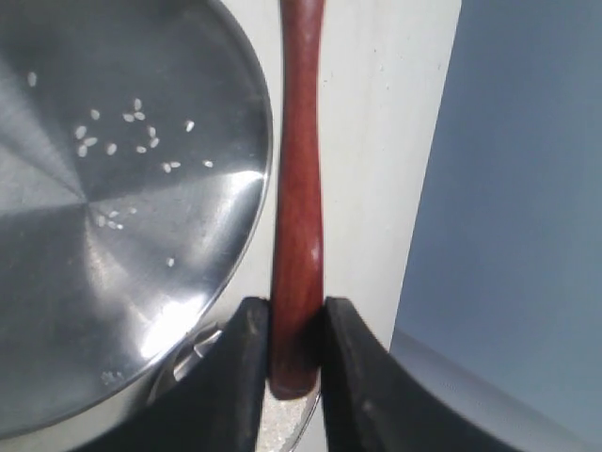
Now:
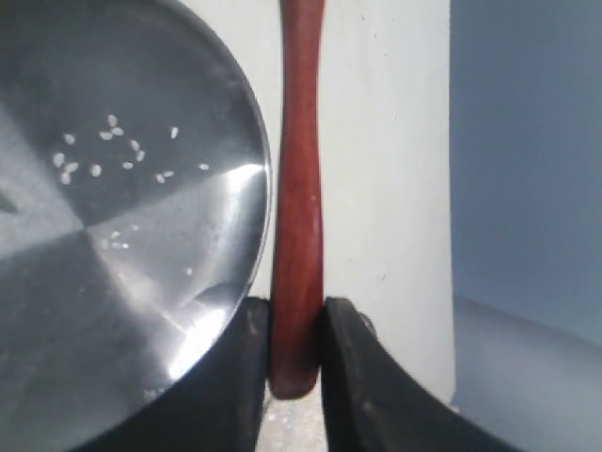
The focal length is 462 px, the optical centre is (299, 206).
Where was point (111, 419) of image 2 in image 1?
[68, 394]
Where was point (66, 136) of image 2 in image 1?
[92, 111]
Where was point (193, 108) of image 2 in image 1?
[212, 108]
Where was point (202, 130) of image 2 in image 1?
[215, 130]
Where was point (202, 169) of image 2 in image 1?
[206, 166]
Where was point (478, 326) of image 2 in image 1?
[411, 361]
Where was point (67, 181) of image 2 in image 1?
[83, 154]
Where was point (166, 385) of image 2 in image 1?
[125, 369]
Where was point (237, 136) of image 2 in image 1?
[245, 141]
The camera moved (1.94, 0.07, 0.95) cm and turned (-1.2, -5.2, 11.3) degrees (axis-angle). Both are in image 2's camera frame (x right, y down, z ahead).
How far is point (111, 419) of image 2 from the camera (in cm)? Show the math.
Match in image 1: (68, 394)
Lens distortion: small
With the camera's turn undone = (68, 394) rotated by (1.2, 5.2, -11.3) degrees = (158, 412)
Shift in x = 158 − 111 = 47 px
Pixels from centre = 158 − 299 = -141 px
Depth = (focal length × move right − pixels from centre × move ahead) ÷ shift = (462 × 1.94 − (-141) × 0.95) ÷ 47 = (896.28 − (-133.95)) ÷ 47 = 1030.23 ÷ 47 = 21.9 cm
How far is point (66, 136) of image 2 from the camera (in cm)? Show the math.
Match in image 1: (92, 111)
Lens distortion: small
With the camera's turn undone = (92, 111) rotated by (1.2, 5.2, -11.3) degrees = (125, 142)
Shift in x = 125 − 66 = 59 px
Pixels from centre = 125 − 299 = -174 px
Depth = (focal length × move right − pixels from centre × move ahead) ÷ shift = (462 × 1.94 − (-174) × 0.95) ÷ 59 = (896.28 − (-165.3)) ÷ 59 = 1061.58 ÷ 59 = 18.0 cm
